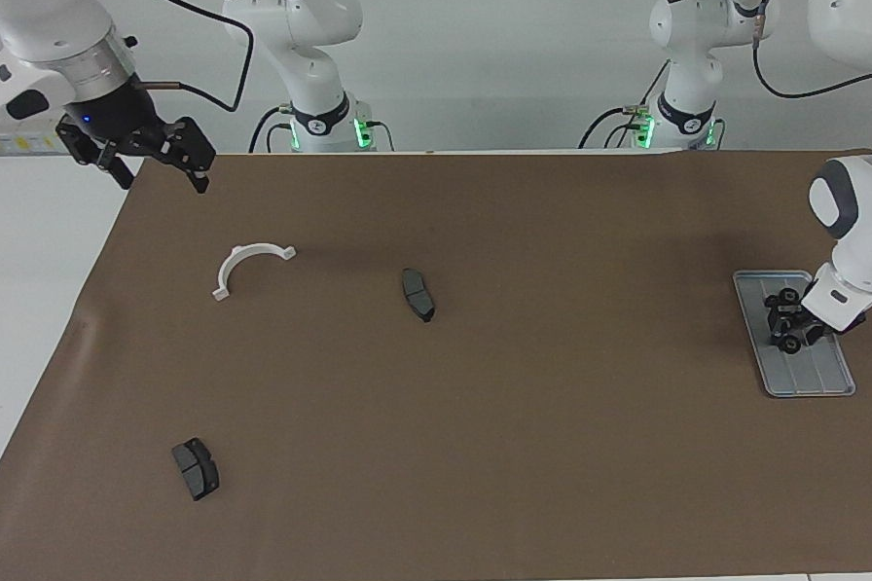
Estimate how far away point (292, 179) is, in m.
1.195
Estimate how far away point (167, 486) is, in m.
0.841
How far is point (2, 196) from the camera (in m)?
1.143
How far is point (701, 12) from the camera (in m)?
1.106
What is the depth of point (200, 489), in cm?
83.6
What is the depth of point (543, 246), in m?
1.104
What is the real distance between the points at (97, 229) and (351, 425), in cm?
64.5
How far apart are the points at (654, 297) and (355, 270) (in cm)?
53.0
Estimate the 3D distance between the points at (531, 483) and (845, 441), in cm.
47.7
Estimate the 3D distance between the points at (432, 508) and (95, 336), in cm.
62.3
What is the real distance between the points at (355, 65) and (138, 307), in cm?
104.5
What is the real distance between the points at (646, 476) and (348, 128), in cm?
95.1
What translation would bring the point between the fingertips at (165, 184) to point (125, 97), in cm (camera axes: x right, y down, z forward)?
3.9, -6.6, -13.8
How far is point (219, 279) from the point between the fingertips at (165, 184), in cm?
34.4
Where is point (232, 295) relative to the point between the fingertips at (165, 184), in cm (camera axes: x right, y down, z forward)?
-6.2, 14.8, 30.4
